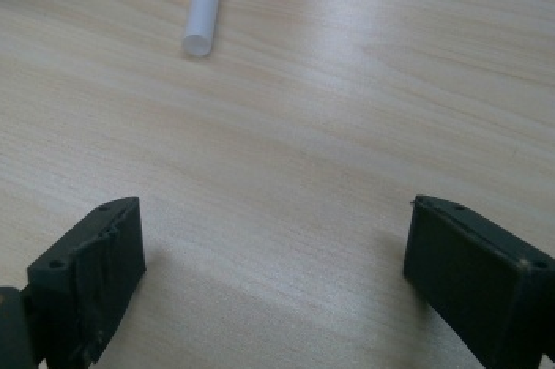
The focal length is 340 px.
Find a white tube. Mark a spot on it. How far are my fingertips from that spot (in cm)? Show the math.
Where the fingertips would meet: at (269, 209), depth: about 11.2 cm
White tube: at (199, 29), depth: about 14.8 cm
Ahead = object depth - fingertip depth = 14.8 - 11.2 = 3.6 cm
Right of the fingertips: about -2.7 cm
Down from the fingertips: about -7.6 cm
Distance = sqrt(ahead^2 + right^2 + down^2) = sqrt(3.6^2 + (-2.7)^2 + (-7.6)^2) = 8.8 cm
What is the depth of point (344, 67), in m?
0.15
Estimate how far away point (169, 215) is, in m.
0.11
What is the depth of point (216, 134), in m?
0.13
